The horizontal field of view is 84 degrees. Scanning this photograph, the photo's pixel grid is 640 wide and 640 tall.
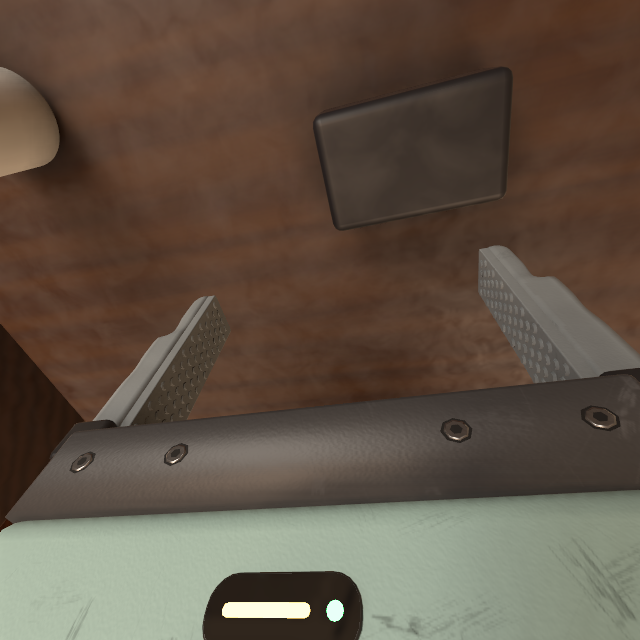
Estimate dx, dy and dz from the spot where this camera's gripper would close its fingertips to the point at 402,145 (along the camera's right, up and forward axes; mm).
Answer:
(51, 117, 106)

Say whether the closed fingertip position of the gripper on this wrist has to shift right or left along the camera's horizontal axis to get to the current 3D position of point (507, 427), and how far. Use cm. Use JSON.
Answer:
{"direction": "right", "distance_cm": 2.0}

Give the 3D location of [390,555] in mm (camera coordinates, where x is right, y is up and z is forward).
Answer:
(9, -29, 43)

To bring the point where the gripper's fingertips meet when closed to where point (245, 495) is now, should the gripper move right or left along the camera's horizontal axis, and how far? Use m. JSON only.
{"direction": "left", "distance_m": 0.022}

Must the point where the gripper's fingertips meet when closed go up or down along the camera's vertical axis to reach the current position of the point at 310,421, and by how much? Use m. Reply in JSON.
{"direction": "down", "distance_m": 0.030}

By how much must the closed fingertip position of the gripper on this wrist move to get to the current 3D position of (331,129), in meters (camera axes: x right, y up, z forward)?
(-0.001, 0.127, 0.104)

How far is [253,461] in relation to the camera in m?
0.06

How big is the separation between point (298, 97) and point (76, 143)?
21.5 cm

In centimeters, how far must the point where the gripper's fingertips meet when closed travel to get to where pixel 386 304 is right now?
26.0

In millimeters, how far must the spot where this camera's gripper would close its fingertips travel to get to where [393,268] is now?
240

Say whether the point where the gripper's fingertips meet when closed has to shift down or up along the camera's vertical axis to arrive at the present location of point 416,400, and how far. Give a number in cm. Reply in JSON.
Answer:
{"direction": "down", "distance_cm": 2.6}

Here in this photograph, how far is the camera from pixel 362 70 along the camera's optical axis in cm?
28.4

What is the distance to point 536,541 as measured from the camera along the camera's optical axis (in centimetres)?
4.1

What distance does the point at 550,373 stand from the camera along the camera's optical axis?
0.290 ft

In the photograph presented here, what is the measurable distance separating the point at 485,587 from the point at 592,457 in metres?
0.02

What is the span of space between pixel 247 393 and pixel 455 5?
463 mm

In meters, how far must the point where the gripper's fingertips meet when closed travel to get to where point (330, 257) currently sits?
0.23

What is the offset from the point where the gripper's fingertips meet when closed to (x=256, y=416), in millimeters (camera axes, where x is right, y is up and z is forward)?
(-22, -31, -83)

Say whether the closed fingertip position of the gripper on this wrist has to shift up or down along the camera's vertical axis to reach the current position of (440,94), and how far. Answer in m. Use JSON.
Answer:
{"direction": "up", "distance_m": 0.142}

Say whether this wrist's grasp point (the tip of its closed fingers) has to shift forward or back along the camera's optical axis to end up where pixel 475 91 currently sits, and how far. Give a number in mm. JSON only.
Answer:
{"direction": "forward", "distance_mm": 85}
